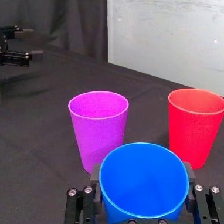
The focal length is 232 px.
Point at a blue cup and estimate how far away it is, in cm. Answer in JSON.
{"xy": [142, 182], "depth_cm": 18.8}
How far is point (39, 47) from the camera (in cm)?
77.5
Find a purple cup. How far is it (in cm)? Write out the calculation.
Pixel: (98, 127)
Edge pixels: (75, 136), (126, 123)
Span in pixels = √((126 - 75)² + (136 - 123)²) = 53 px
Actual span ≈ 5.5 cm
Depth = focal length × actual span / span in pixels = 232 × 5.5 / 53 = 24.1 cm
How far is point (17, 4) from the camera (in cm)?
78.0
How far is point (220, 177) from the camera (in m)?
0.26
